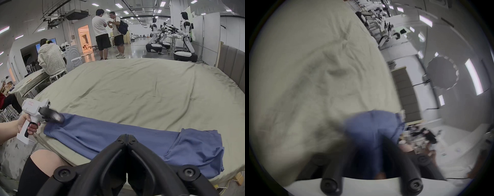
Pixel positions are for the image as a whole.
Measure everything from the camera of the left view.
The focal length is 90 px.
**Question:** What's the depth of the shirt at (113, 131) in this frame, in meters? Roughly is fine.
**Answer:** 0.30 m

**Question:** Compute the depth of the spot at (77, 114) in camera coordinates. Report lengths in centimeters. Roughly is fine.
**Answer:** 39 cm

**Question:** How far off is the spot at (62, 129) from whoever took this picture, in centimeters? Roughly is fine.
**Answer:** 31 cm

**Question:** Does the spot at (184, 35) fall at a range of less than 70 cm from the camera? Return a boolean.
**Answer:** false

